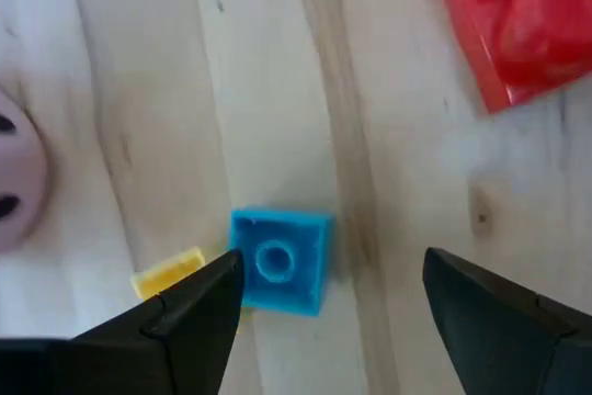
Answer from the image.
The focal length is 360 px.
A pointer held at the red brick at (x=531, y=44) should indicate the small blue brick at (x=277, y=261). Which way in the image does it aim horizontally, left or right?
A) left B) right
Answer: A
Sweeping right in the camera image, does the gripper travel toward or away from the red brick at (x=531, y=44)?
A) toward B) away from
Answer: A
